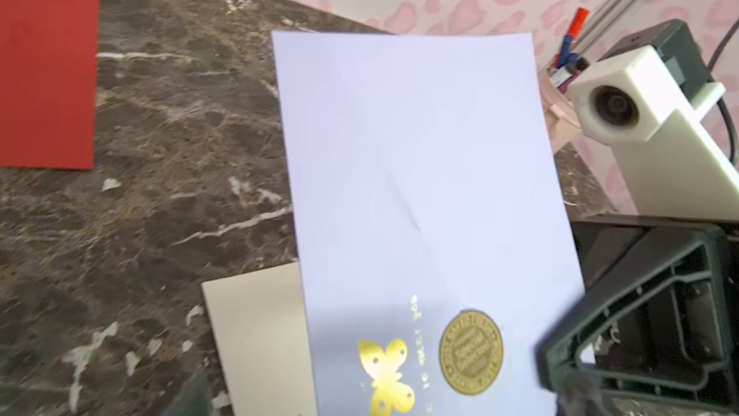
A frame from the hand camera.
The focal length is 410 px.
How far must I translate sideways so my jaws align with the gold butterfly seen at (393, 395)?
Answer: right by 0.3 centimeters
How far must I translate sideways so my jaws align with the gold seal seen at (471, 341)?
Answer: right by 3.1 centimeters
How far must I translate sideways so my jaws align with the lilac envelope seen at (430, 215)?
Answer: right by 1.7 centimeters
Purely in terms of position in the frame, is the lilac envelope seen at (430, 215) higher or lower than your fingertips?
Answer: higher
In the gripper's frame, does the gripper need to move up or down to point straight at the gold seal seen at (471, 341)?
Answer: down
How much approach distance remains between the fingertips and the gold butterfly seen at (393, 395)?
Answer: 2.2 centimeters
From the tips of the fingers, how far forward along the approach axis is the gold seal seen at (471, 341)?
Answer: 3.8 centimeters
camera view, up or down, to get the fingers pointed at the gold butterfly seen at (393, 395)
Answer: down
